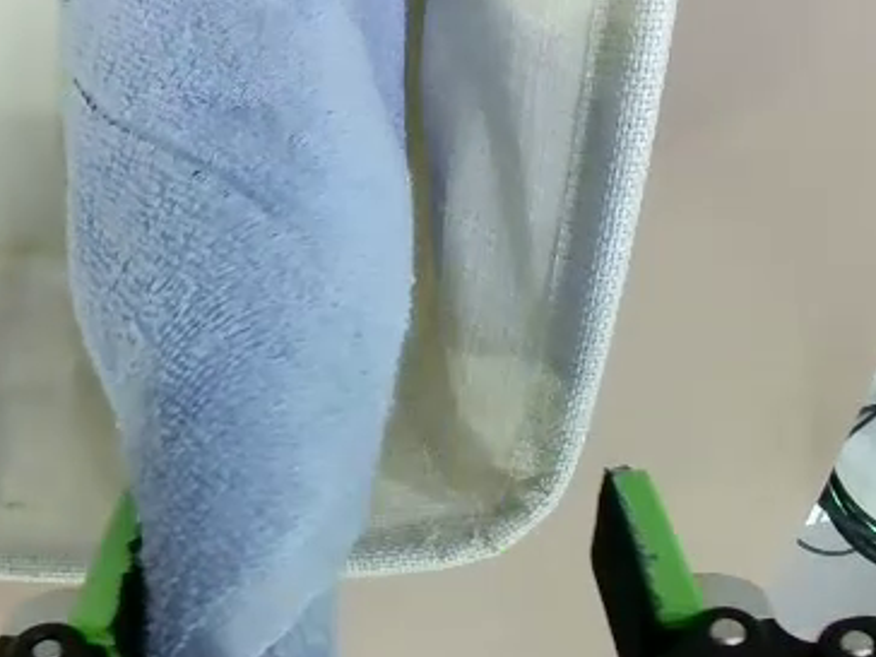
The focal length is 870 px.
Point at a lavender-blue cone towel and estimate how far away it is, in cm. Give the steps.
Position in the image: (232, 169)
Opposite edges: (71, 243), (410, 238)
Span in the image = √((410 − 71)² + (243 − 238)²) = 339 px
Physical span ≈ 5.6 cm
Depth = focal length × physical span / span in the image = 870 × 5.6 / 339 = 14.4 cm
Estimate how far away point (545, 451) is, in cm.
18.8
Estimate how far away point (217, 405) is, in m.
0.130
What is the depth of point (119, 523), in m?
0.132
